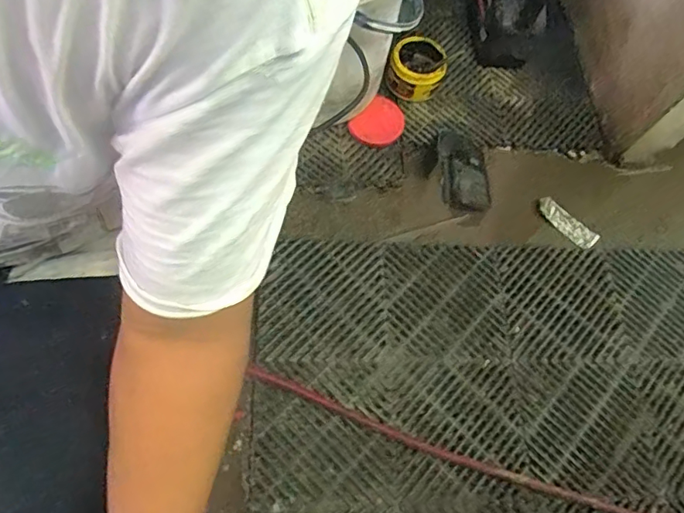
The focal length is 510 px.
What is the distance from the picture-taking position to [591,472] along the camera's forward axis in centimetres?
74.1

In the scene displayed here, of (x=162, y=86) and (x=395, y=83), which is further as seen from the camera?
(x=395, y=83)

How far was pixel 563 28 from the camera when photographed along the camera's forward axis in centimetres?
99.9

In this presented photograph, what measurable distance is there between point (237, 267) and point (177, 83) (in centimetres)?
12.7

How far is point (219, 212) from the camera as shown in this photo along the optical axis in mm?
267

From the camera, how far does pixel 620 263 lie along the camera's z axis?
88.1cm

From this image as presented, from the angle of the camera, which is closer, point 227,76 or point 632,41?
point 227,76

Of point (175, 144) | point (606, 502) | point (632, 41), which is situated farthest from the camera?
point (632, 41)

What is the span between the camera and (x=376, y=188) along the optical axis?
90.2 centimetres

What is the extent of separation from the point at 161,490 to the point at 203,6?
0.291 m

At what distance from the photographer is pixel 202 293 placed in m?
0.305

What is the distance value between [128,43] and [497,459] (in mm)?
729

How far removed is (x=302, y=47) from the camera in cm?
21.2

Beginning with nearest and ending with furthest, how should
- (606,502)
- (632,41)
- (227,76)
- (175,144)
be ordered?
(227,76)
(175,144)
(606,502)
(632,41)

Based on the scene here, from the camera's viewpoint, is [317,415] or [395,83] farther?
[395,83]

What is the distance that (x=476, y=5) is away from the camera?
95.5 cm

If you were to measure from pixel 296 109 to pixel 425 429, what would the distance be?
24.05 inches

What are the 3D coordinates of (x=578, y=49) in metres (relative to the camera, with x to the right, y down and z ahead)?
(0.457, -0.402, 0.989)

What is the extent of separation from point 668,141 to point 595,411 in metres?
0.502

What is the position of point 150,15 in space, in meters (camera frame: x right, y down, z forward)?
(-0.071, -0.089, 0.190)

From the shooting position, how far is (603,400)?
0.781m

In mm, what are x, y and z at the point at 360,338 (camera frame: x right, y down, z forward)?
(29, 125, 777)

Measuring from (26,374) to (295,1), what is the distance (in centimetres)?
37.4
